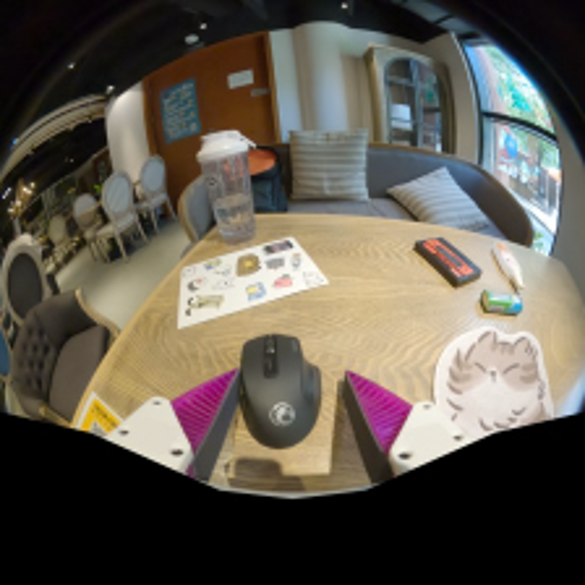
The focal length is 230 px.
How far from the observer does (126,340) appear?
269mm

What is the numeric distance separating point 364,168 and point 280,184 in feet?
1.565

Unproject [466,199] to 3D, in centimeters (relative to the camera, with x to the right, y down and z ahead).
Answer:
(95.2, -50.4, 90.0)

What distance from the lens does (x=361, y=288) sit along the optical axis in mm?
310

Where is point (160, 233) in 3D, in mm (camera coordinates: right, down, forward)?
(-1789, -780, 2647)

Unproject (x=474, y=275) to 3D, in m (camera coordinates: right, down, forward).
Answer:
(0.299, -0.026, 0.287)

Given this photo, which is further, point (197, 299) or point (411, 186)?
point (411, 186)

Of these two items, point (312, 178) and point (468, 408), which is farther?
point (312, 178)

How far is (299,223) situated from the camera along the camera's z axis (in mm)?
489

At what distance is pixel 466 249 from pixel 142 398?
602 millimetres

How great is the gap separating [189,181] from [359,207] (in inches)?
106.74

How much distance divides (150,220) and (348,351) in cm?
349.9

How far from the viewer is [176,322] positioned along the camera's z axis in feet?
0.957

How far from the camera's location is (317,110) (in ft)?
6.105

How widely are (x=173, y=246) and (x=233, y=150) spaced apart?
231.2 cm

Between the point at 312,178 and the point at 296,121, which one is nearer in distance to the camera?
the point at 312,178

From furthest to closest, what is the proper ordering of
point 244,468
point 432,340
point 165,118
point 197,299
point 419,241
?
point 165,118, point 419,241, point 197,299, point 432,340, point 244,468

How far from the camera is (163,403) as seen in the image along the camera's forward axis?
0.302 ft

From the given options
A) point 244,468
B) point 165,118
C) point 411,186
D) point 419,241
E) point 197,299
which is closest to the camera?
point 244,468

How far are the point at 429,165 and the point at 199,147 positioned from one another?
2733 mm

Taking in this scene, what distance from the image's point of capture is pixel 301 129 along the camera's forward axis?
2136mm

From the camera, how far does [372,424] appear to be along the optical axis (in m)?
0.090

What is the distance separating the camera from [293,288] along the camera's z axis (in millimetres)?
322
